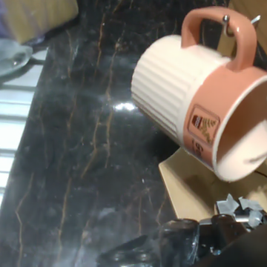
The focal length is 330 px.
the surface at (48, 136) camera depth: 0.41 meters.
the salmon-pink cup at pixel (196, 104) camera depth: 0.23 meters.
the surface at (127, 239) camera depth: 0.35 meters.
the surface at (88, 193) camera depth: 0.37 meters.
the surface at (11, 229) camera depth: 0.36 meters.
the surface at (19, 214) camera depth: 0.37 meters.
